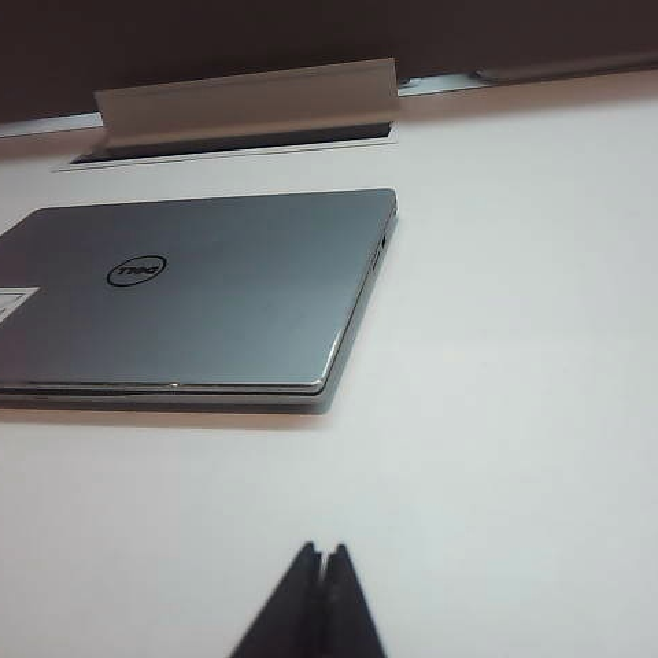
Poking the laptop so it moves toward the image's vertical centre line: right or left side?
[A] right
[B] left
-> [B] left
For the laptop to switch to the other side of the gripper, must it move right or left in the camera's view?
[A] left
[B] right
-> [B] right
